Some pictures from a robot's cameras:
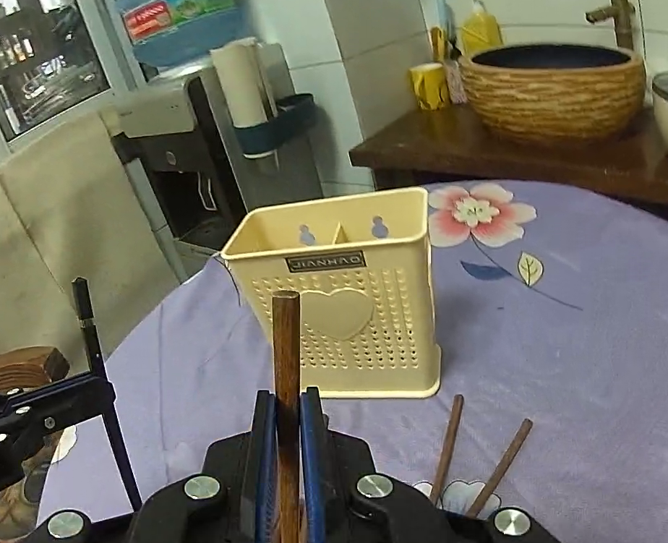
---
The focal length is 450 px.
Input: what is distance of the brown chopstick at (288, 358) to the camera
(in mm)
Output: The depth of the brown chopstick at (288, 358) is 118 mm.
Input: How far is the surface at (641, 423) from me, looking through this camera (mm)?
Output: The distance from the camera to the surface at (641, 423) is 261 mm.
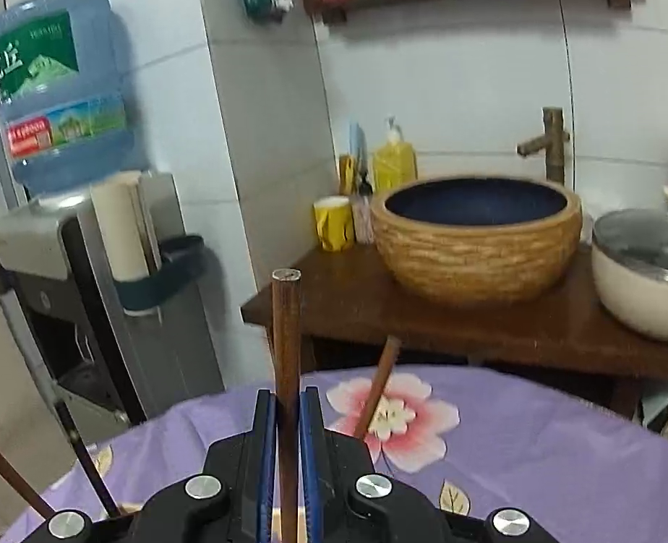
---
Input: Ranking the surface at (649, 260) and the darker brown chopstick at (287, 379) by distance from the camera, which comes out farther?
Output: Comparing how far the surface at (649, 260) and the darker brown chopstick at (287, 379) are from the camera, the farther is the surface at (649, 260).
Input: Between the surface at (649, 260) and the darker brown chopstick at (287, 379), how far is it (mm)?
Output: In the real scene, the darker brown chopstick at (287, 379) and the surface at (649, 260) are separated by 581 mm, point to point.
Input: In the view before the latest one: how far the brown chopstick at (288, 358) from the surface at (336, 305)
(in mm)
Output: distance from the brown chopstick at (288, 358) to the surface at (336, 305) is roughly 192 mm
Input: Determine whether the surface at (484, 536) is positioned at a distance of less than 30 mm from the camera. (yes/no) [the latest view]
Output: no
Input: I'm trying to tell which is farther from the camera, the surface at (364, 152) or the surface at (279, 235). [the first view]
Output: Ranking the surface at (364, 152) and the surface at (279, 235) by depth, the farther comes out as the surface at (364, 152).
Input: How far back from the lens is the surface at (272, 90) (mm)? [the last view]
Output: The surface at (272, 90) has a depth from the camera of 863 mm.
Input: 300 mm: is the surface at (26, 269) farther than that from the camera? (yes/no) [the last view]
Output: yes
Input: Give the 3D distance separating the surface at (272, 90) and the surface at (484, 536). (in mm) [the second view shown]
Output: The surface at (272, 90) and the surface at (484, 536) are 914 mm apart.
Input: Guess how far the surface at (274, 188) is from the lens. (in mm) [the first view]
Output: The distance from the camera to the surface at (274, 188) is 993 mm.
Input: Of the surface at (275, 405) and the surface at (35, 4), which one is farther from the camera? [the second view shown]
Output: Of the surface at (35, 4) and the surface at (275, 405), the one farther from the camera is the surface at (35, 4).
